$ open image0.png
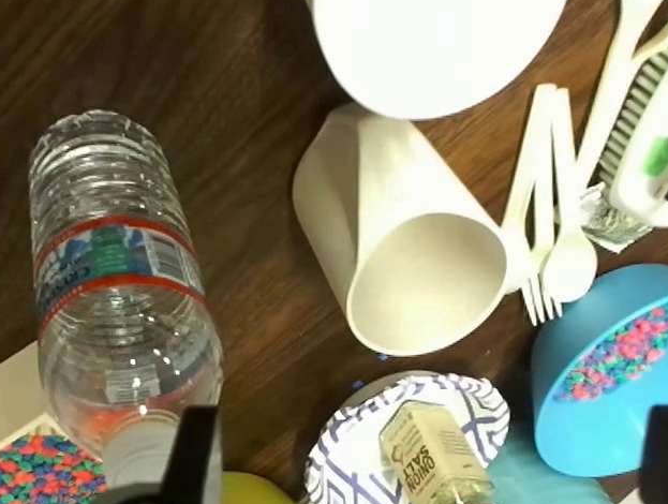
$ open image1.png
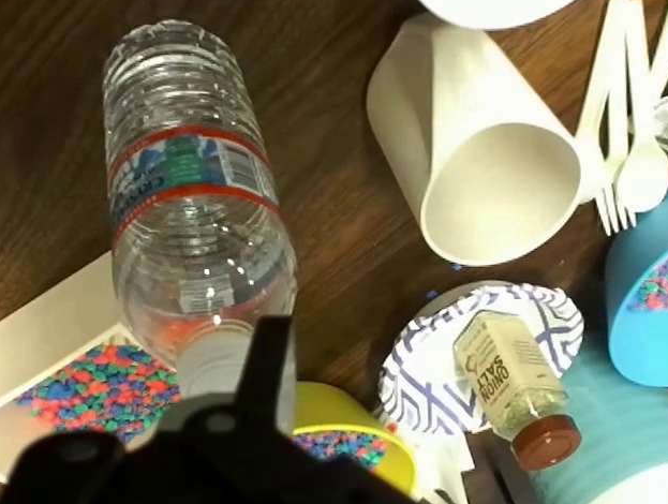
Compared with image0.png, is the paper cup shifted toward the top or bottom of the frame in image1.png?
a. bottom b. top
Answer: b
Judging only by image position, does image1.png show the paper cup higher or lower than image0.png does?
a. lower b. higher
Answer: b
